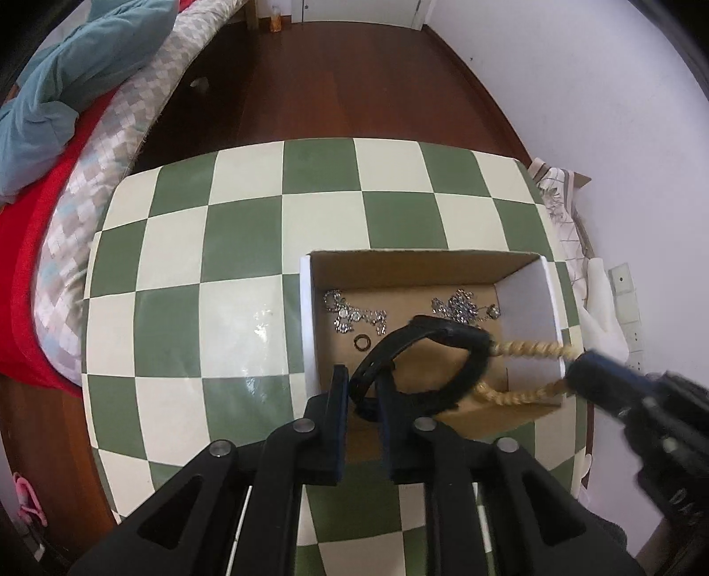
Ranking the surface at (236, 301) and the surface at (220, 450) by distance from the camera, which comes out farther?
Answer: the surface at (236, 301)
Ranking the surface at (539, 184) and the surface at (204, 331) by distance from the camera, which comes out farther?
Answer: the surface at (539, 184)
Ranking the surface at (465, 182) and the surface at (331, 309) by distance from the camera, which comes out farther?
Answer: the surface at (465, 182)
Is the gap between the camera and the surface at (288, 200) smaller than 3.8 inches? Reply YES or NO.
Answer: NO
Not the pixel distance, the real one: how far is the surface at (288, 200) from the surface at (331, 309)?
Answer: 4 inches
